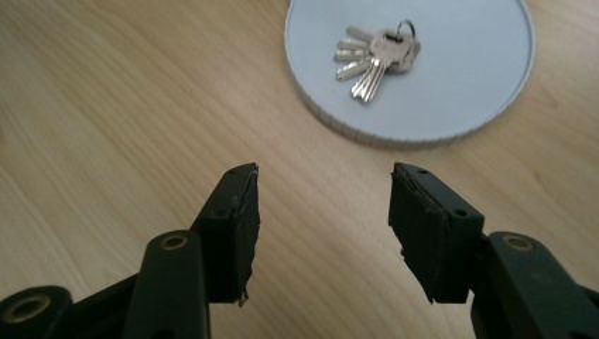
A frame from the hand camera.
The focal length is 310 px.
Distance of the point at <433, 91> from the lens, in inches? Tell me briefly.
Measured from the camera, the point at <433, 91> is 7.9 in away.
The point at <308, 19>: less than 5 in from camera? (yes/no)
No.
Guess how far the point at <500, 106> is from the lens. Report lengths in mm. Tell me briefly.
The camera sees the point at <500, 106> at a depth of 194 mm.
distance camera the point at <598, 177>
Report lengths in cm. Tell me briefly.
Seen from the camera, the point at <598, 177> lies at a depth of 18.9 cm.
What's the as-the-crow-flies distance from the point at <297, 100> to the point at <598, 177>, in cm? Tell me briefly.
The distance from the point at <297, 100> to the point at <598, 177> is 19.6 cm.
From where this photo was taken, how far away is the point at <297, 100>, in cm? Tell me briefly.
From the viewpoint of this photo, the point at <297, 100> is 21.9 cm away.
